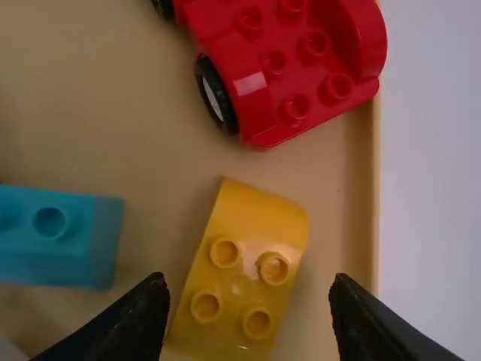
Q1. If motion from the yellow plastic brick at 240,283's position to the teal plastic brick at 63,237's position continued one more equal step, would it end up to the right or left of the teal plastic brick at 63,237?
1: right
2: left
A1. 2

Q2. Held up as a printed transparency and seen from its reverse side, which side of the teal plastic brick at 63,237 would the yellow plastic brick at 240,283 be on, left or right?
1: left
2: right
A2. 1

